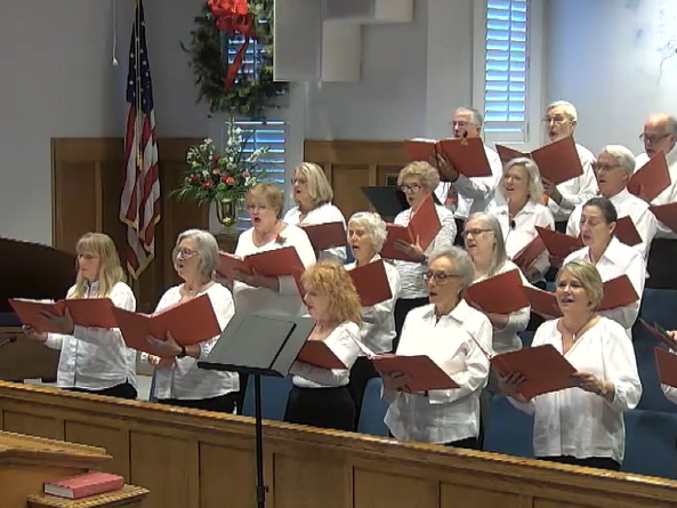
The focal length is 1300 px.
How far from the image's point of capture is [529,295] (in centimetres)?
482

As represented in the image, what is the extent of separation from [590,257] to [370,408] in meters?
1.13

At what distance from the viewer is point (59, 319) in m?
5.30

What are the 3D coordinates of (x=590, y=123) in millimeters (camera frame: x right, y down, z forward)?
(1734, -895, 8979)

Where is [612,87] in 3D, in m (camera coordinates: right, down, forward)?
(1.87, -1.13, 8.89)

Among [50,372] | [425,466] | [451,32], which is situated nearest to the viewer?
[425,466]

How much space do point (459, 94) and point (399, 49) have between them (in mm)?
512

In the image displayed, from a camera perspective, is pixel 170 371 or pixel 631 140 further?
pixel 631 140

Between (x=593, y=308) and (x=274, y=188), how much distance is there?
1.98m

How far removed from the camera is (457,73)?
347 inches

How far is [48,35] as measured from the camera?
956cm

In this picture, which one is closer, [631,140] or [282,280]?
[282,280]

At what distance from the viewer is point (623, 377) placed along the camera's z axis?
13.8 feet

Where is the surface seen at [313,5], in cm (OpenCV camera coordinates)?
(-17, -170, 891)

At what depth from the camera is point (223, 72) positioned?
9726 mm

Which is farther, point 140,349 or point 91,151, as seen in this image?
point 91,151

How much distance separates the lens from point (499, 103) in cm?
904

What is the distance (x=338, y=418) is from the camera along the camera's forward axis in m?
4.85

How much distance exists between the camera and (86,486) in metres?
3.66

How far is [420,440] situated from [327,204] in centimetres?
205

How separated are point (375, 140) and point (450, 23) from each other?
0.95 m

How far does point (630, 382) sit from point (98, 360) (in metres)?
2.35

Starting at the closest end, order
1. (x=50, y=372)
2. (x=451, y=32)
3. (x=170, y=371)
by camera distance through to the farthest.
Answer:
1. (x=170, y=371)
2. (x=50, y=372)
3. (x=451, y=32)
